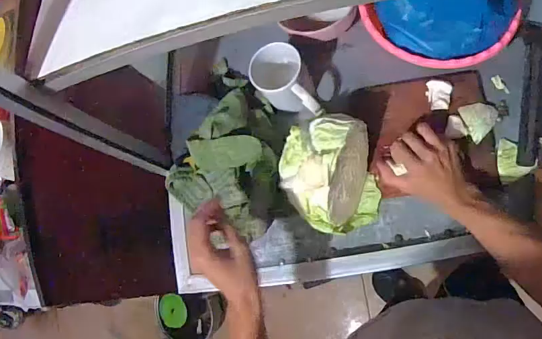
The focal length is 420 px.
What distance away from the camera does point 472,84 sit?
0.580m

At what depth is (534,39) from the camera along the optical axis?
56.0cm

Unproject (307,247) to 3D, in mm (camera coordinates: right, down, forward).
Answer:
(54, 120, 634)

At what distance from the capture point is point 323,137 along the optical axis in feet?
1.743

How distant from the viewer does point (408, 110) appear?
589 mm

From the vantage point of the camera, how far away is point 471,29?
509mm

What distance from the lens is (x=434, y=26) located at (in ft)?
1.669

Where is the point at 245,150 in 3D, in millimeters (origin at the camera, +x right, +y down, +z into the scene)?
(-37, -27, 599)

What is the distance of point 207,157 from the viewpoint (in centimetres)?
61.1

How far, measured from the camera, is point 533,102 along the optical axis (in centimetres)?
51.2

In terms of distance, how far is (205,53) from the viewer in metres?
0.752

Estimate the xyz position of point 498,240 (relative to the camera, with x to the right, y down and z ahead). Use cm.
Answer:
(27.0, 8.9, 44.1)
